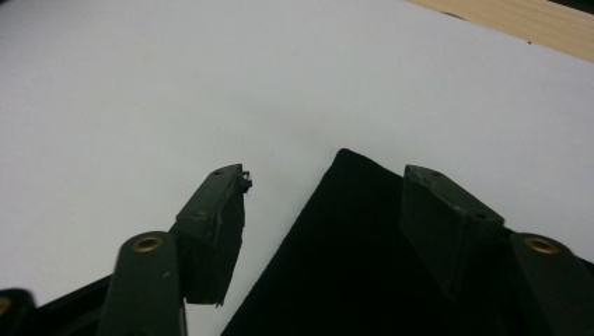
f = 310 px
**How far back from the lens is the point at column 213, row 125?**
around 0.185 m

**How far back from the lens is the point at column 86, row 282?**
around 0.146 m

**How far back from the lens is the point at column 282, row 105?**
around 0.191 m

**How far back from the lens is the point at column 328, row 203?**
around 0.154 m

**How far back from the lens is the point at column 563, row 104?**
around 0.190 m

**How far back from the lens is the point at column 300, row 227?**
around 0.148 m

